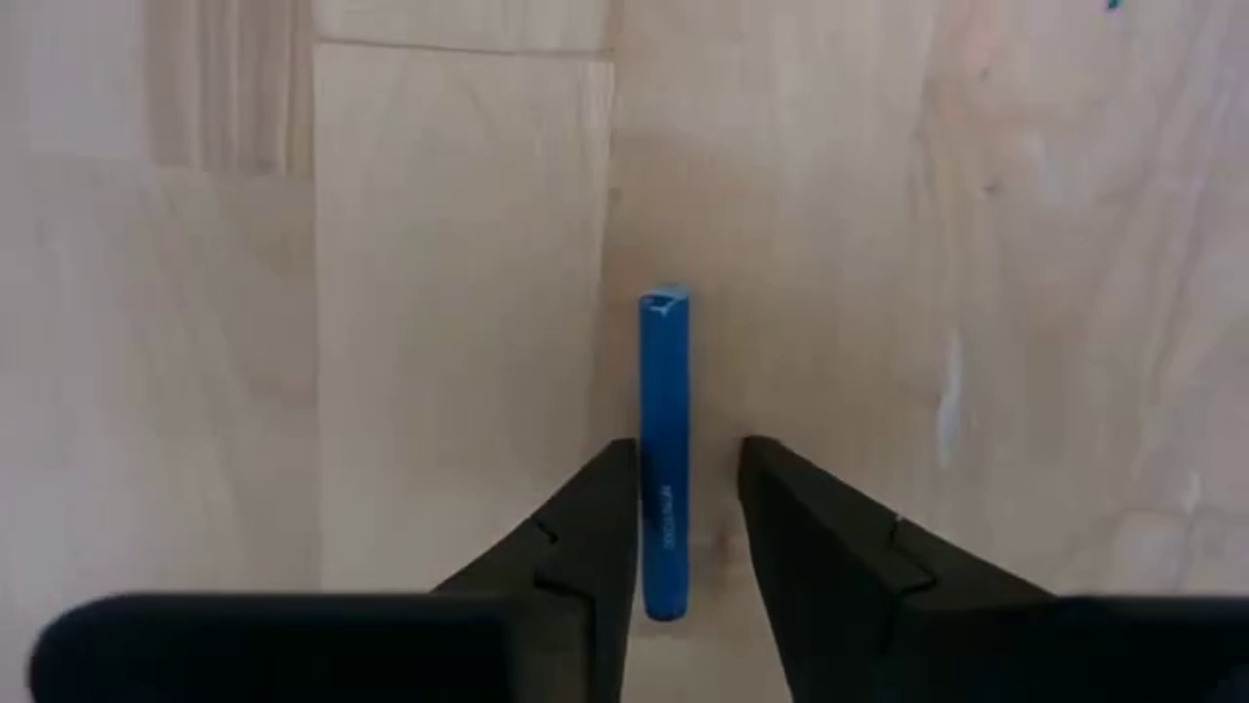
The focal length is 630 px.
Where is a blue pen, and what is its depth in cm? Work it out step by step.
Position in the image: (666, 303)
Edge pixels: (665, 286), (665, 620)
Span in the image = 620 − 286 = 334 px
Real span ≈ 5.6 cm
Distance = focal length × real span / span in the image = 630 × 5.6 / 334 = 10.6 cm
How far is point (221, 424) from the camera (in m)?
0.11
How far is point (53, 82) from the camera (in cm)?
9.6
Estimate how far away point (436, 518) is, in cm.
10.9
